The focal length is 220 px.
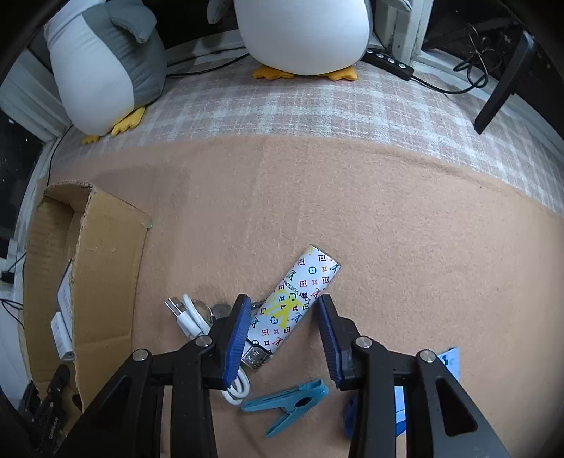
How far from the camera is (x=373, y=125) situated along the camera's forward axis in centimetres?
15.0

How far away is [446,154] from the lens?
13.6 cm

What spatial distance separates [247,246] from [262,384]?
0.302 ft

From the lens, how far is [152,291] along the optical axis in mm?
143

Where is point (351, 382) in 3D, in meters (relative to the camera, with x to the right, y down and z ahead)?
(0.024, 0.048, 0.062)

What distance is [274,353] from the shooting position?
0.124m

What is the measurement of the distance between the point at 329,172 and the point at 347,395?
0.494 ft

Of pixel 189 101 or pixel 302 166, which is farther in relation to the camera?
pixel 189 101

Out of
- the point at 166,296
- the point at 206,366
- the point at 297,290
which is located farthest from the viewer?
the point at 166,296

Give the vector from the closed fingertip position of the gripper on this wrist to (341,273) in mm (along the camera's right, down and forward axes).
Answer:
(34, -19, 0)

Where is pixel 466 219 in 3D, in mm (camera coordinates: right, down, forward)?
(140, -19, 122)

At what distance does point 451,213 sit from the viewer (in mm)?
125

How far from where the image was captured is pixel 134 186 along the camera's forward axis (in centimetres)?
16.9

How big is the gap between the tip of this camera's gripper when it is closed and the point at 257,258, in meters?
0.034

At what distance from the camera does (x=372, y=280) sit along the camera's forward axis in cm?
12.5

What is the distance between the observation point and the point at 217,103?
0.588 ft

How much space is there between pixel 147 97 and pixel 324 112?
21.9cm

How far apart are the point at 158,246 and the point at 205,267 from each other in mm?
47

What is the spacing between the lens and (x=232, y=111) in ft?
0.567

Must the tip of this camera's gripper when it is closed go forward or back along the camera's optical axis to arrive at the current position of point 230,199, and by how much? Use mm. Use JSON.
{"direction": "forward", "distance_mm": 20}

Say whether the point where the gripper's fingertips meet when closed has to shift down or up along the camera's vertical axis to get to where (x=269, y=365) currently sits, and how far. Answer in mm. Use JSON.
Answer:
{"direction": "down", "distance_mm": 40}

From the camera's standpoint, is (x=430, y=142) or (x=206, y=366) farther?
(x=430, y=142)

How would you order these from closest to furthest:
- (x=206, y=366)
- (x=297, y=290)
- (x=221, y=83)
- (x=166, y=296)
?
(x=206, y=366) < (x=297, y=290) < (x=166, y=296) < (x=221, y=83)

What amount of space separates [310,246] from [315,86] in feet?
0.520

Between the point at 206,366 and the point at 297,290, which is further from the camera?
the point at 297,290

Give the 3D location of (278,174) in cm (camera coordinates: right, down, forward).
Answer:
(-0.3, -5.0, 14.8)

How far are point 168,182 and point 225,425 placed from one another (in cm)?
20.0
